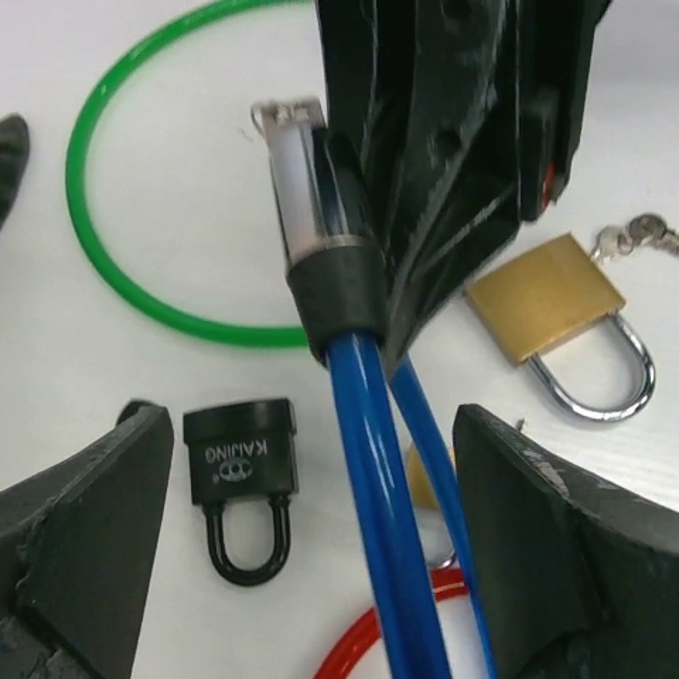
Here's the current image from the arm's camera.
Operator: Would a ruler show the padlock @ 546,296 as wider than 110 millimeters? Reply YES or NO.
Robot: NO
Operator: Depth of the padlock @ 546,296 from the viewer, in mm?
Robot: 319 millimeters from the camera.
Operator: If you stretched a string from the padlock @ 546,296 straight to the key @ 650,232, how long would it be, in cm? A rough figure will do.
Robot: About 8 centimeters, straight-line.
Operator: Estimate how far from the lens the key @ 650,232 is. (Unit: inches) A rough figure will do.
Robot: 13 inches or so.
